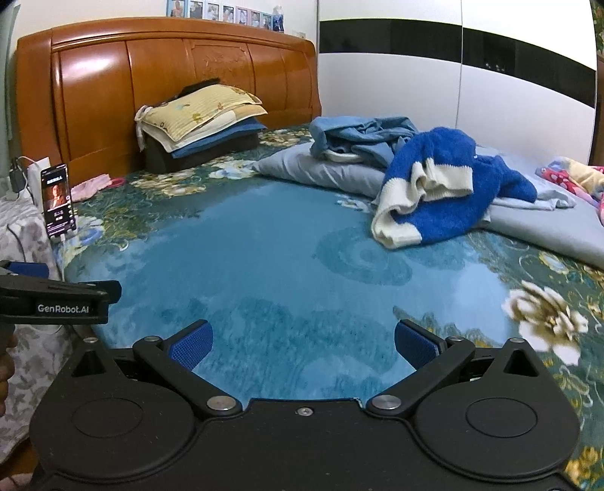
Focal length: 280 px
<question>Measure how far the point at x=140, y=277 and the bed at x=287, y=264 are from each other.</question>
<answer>21.2 cm</answer>
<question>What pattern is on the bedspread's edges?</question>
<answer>It has large pale flowers and leaves on a dark green background.</answer>
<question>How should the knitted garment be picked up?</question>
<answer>Pinch a thick fold and lift gently.</answer>
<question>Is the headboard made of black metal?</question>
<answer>No, it's brown and looks like polished wood.</answer>
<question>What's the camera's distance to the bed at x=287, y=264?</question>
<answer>38.6 cm</answer>
